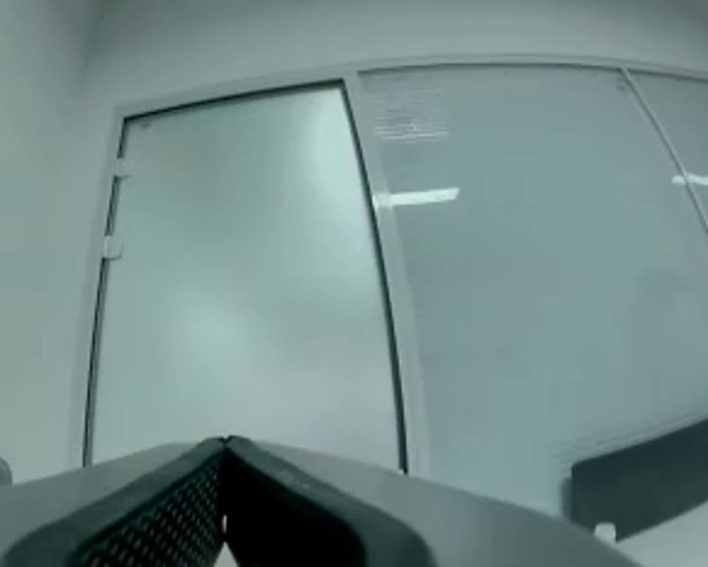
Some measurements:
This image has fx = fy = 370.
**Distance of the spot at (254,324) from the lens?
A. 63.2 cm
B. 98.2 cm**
B

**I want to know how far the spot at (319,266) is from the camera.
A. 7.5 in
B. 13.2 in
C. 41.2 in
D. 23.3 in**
C

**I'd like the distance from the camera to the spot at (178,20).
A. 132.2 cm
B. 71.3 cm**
A

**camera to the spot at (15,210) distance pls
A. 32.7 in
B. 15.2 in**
A

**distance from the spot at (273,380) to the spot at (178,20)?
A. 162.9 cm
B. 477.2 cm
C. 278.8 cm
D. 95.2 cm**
A

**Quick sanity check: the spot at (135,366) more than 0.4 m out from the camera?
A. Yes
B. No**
A

